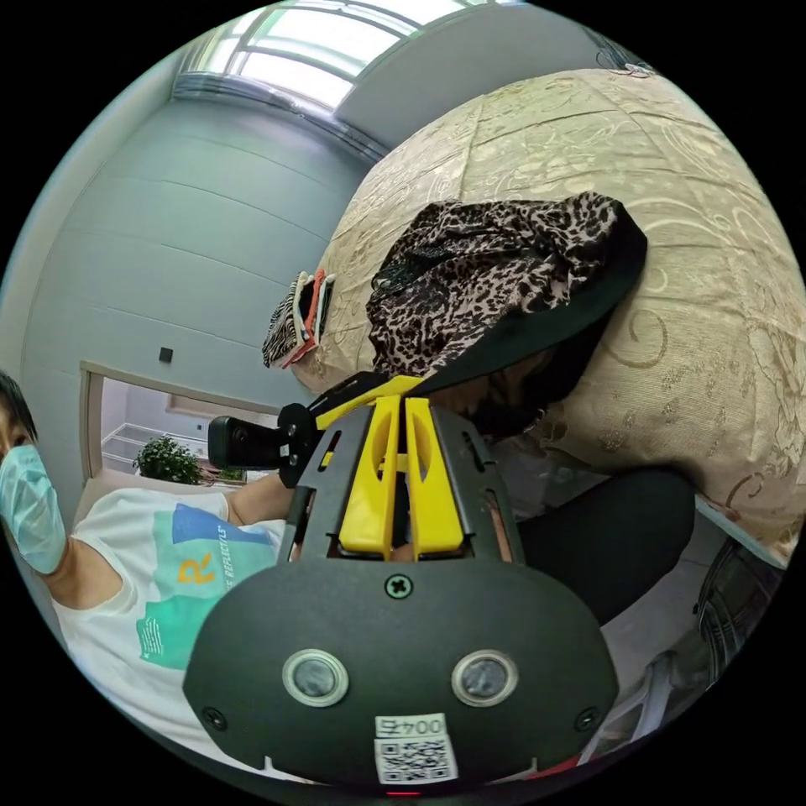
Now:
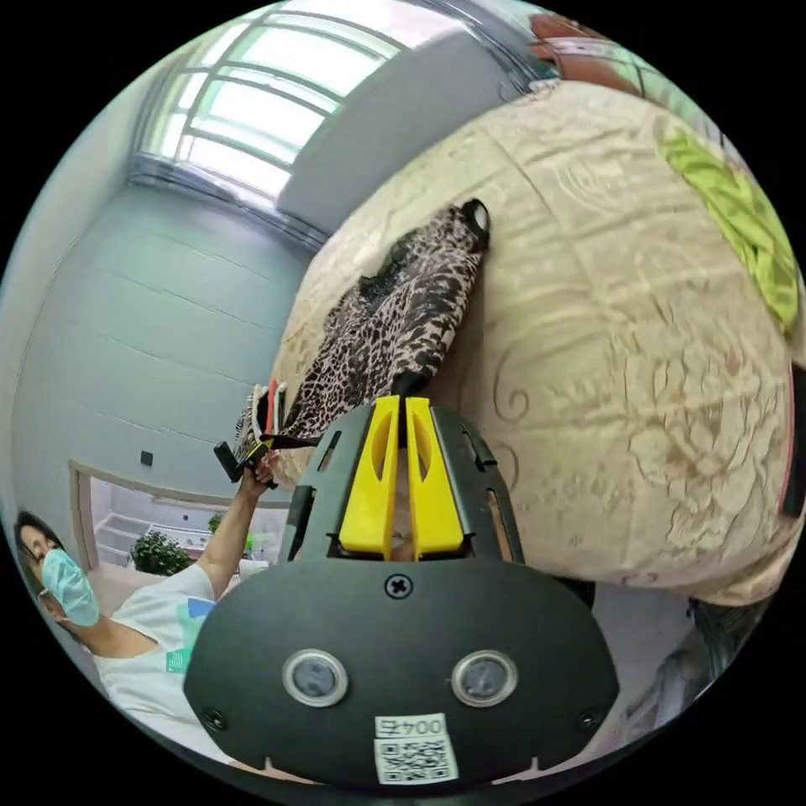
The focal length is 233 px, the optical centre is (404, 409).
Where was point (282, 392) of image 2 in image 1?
[330, 283]
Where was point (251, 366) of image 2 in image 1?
[290, 268]
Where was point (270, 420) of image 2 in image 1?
[314, 309]
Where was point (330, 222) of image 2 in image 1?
[394, 137]
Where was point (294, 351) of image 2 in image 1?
[346, 245]
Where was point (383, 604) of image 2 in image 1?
on the gripper
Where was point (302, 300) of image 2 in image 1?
[361, 200]
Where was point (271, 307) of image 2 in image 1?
[319, 212]
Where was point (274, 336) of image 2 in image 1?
[318, 241]
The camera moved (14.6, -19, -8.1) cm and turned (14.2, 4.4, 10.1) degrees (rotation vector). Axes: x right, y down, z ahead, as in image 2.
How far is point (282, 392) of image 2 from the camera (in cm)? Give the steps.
Match in image 1: (330, 283)
Lens distortion: too large to triangulate
Estimated depth ≈ 121.9 cm
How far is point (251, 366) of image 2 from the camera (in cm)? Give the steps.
Match in image 1: (290, 268)
Lens distortion: too large to triangulate
Estimated depth ≈ 193.9 cm
